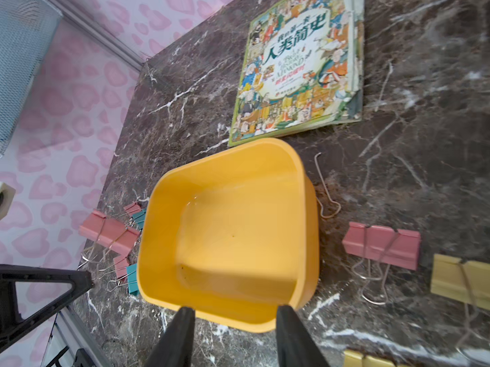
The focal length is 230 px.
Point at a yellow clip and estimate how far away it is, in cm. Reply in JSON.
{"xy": [481, 279], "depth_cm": 14.5}
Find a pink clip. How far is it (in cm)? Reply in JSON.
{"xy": [400, 255], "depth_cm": 17.0}
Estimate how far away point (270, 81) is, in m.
0.332
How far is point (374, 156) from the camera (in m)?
0.219
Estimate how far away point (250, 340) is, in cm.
24.8
